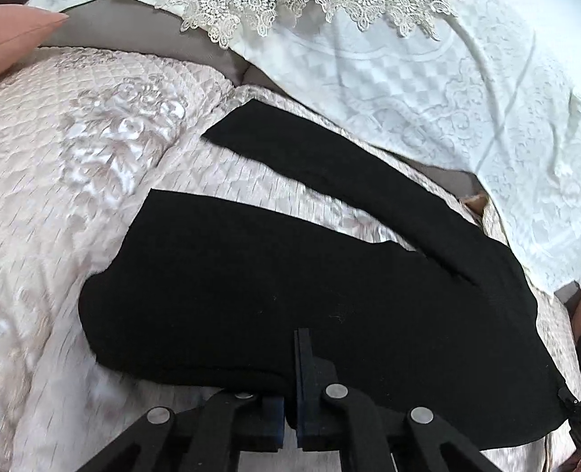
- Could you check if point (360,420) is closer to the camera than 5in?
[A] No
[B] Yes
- B
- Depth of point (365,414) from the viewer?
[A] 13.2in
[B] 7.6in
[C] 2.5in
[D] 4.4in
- C
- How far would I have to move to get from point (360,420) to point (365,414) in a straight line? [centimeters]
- 0.3cm
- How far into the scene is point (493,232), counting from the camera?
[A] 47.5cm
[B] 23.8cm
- A
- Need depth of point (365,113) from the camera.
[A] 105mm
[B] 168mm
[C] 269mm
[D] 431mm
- D
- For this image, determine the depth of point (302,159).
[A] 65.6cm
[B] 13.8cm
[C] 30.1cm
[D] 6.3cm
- C
